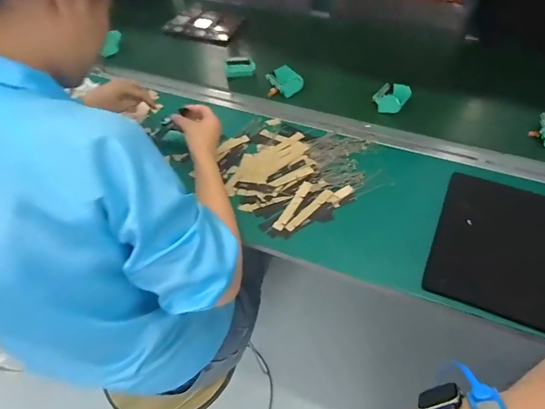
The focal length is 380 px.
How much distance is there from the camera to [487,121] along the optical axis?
0.93 meters

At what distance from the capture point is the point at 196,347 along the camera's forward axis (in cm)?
69.5

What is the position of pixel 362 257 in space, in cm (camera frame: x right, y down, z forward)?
(14.7, 8.5, 59.7)

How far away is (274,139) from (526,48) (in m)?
0.73

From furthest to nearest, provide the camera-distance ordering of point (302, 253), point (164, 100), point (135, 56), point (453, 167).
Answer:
point (135, 56)
point (164, 100)
point (453, 167)
point (302, 253)

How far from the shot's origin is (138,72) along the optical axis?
103.6 centimetres

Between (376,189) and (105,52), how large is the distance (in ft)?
2.68

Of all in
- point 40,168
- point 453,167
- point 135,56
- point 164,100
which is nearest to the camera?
point 40,168

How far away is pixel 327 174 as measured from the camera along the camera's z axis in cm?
69.9

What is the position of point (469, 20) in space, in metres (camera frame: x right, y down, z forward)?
(0.510, -0.476, 0.930)

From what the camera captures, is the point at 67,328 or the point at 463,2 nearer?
the point at 67,328

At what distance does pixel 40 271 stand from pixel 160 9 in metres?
1.11

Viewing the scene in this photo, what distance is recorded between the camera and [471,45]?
3.179ft

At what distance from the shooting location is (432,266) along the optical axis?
562mm

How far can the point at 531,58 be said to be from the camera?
3.096ft

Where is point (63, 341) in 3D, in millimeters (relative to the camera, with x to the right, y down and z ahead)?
(-279, 185, 547)

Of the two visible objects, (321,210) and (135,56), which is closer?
(321,210)

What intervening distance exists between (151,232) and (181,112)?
12.73 inches

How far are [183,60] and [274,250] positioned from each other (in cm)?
67.4

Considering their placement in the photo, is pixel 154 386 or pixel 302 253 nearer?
pixel 302 253

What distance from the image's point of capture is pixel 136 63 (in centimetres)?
105.4

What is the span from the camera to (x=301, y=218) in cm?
65.2

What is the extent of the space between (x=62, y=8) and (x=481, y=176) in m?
0.68
